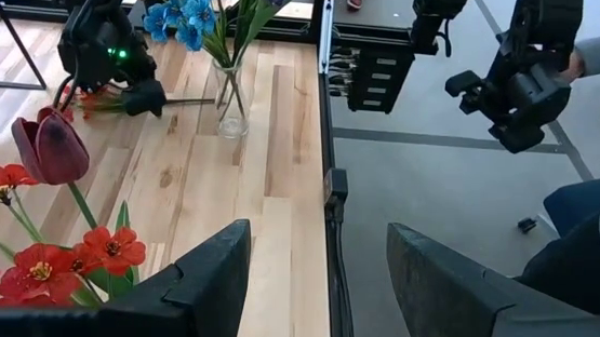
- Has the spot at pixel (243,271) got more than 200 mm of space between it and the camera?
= No.
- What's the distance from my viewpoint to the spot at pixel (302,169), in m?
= 0.59
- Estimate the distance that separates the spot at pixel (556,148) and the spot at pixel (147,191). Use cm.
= 219
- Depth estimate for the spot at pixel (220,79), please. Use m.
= 0.54
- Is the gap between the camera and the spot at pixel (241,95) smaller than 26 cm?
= No.
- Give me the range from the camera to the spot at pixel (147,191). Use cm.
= 53
